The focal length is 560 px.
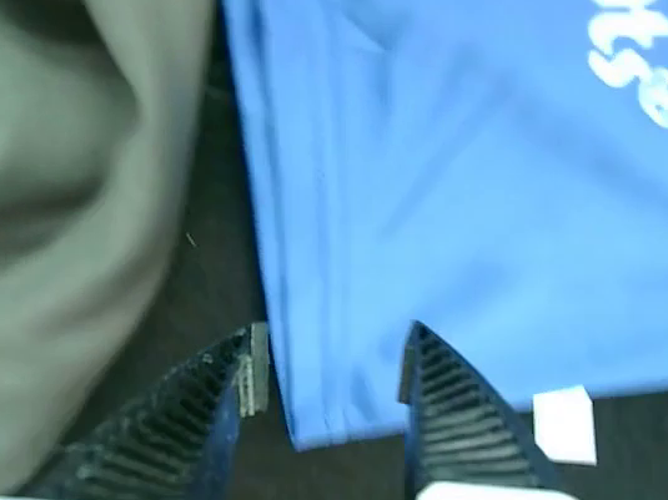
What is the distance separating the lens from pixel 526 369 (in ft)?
0.649

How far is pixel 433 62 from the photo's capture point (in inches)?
7.18

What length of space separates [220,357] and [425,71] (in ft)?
0.379

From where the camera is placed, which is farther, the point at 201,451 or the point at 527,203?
the point at 527,203

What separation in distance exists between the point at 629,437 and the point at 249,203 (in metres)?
0.154

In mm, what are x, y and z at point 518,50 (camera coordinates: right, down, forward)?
(60, -65, 185)

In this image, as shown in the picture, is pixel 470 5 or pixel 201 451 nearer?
pixel 201 451

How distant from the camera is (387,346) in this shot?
187 millimetres

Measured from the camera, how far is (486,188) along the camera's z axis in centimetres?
19.1

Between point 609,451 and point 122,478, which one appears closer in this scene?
point 122,478

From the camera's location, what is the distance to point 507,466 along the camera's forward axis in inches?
3.48

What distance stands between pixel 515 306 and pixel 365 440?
6.9cm

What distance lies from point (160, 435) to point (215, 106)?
0.384 ft

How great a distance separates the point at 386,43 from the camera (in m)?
0.179

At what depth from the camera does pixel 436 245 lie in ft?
0.619

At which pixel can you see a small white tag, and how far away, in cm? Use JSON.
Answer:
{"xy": [566, 420], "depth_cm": 19.8}

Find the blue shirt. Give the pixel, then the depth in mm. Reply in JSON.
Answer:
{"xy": [450, 191], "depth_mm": 189}

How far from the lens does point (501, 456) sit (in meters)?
0.090

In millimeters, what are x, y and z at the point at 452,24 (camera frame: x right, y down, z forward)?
(37, -71, 181)
